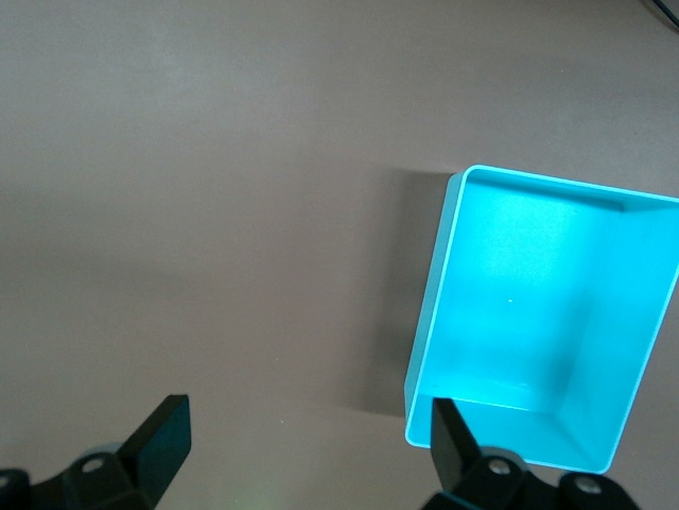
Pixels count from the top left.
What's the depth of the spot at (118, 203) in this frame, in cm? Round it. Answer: It's about 52 cm away.
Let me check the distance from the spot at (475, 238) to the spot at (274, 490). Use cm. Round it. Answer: Roughly 47 cm in a straight line.
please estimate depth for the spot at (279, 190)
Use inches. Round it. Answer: 20 in from the camera.
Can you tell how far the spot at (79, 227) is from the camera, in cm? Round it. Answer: The camera is 53 cm from the spot at (79, 227).
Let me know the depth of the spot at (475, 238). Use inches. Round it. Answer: 20 in or so.
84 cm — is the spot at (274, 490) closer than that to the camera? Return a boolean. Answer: True
